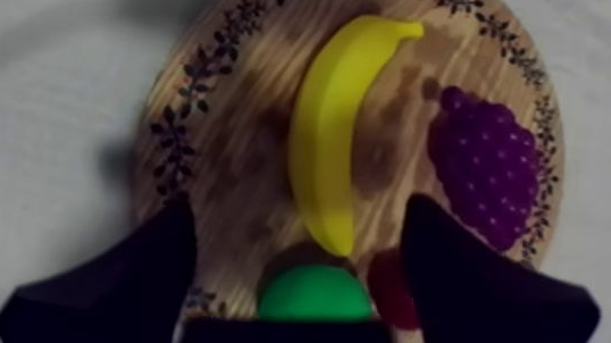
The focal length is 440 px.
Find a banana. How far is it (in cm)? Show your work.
Position in the image: (350, 60)
Edge pixels: (306, 227), (376, 16)
Apparent span = sqrt((376 - 306)^2 + (227 - 16)^2) = 222 px
True span: about 12.4 cm
Depth = focal length * true span / apparent span = 440 * 12.4 / 222 = 24.6 cm
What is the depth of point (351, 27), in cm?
23.8
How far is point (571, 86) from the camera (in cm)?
32.0
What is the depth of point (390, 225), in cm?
27.6
